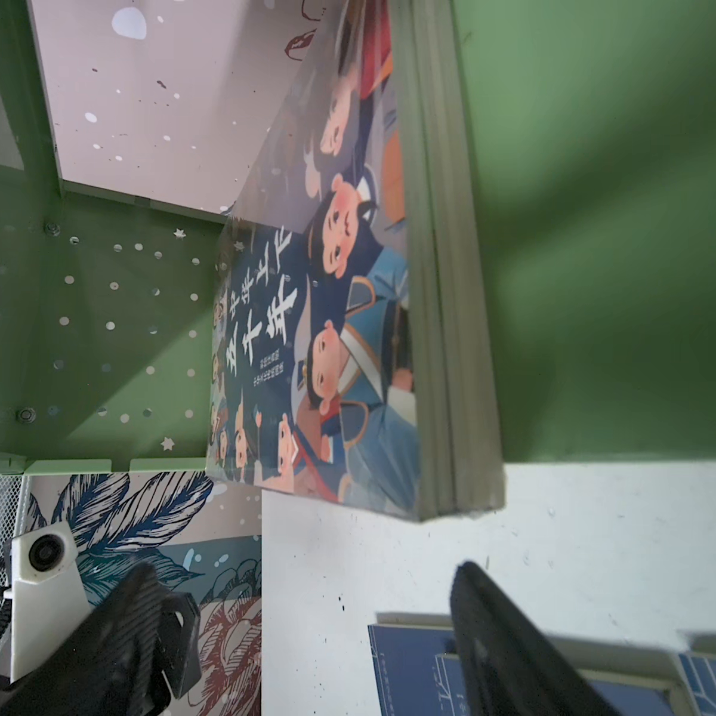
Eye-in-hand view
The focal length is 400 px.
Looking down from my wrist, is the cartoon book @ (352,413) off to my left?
Nope.
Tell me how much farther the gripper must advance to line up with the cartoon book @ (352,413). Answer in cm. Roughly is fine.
3cm.
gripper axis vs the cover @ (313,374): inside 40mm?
Yep.
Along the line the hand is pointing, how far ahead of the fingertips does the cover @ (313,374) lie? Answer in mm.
63mm.
